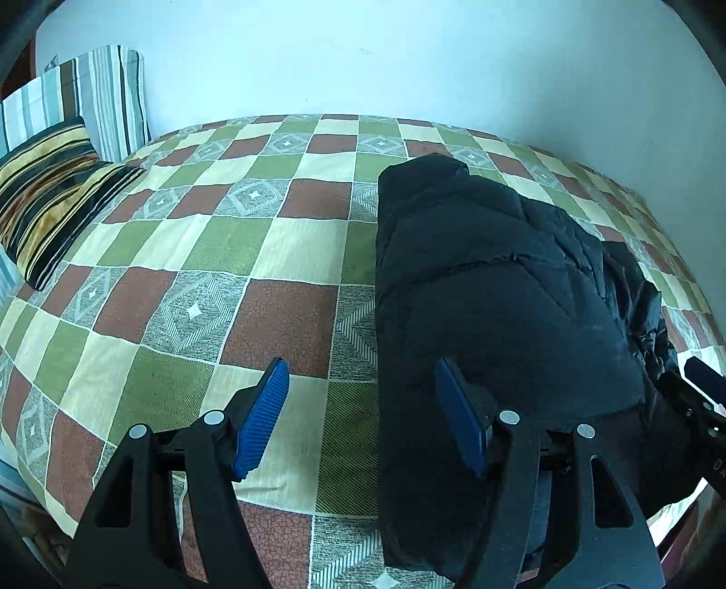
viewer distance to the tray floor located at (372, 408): not in view
the surface at (464, 143) distance from lens: 58.0 cm
real distance the pale wall located at (363, 59) to the surface at (169, 253): 69.9 cm
range to the checked bedspread located at (227, 253): 31.4 cm
